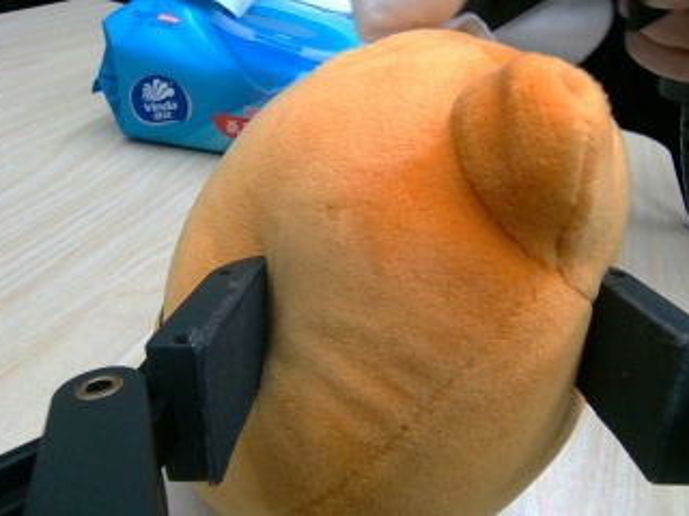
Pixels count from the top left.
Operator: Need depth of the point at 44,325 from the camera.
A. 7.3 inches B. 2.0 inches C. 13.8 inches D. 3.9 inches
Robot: A
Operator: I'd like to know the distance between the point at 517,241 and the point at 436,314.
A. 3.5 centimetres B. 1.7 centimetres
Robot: B
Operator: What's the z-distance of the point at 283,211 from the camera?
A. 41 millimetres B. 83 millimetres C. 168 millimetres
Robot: B
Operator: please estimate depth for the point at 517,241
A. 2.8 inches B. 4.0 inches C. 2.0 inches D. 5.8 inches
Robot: A
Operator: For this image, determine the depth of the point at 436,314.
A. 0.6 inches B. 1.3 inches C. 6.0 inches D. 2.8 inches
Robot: D
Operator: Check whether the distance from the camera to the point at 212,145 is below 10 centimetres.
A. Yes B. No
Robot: B
